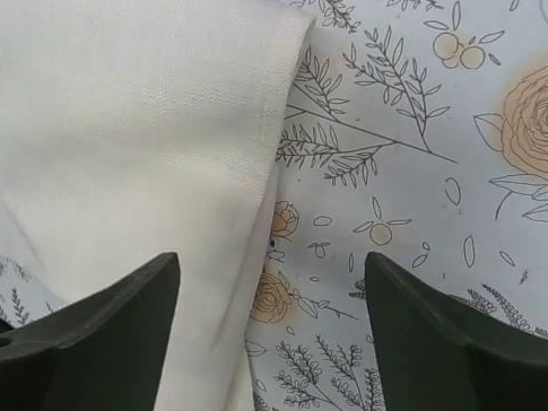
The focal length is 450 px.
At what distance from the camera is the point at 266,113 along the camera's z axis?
155 mm

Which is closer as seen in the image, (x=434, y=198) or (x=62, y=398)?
(x=62, y=398)

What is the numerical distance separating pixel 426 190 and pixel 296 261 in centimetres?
6.5

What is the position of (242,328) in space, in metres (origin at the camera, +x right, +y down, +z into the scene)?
(-0.015, 0.058, 0.212)

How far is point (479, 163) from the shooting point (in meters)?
0.166

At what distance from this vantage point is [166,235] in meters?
0.191

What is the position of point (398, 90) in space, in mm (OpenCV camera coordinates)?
(48, -45, 172)

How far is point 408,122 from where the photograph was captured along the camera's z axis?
173 millimetres

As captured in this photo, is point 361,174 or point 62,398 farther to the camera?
point 361,174

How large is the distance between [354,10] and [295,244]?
10.1cm

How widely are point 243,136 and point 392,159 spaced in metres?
0.061

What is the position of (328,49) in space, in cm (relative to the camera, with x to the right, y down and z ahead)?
(2.2, -6.4, 18.0)

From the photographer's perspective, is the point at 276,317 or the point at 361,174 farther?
the point at 276,317

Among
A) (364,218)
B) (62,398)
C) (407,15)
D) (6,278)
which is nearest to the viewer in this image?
(62,398)

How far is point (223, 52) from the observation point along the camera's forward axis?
150mm

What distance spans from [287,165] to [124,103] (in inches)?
2.84

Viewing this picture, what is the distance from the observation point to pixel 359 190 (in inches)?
7.32

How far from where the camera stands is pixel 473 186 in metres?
0.169

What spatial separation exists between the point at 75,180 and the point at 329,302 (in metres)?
0.127

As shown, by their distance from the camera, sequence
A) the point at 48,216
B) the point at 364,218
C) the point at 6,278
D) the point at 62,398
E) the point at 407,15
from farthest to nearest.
the point at 6,278
the point at 48,216
the point at 364,218
the point at 407,15
the point at 62,398

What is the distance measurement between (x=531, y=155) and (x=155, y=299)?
0.138m

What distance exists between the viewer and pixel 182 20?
0.152 metres

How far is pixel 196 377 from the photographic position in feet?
0.688
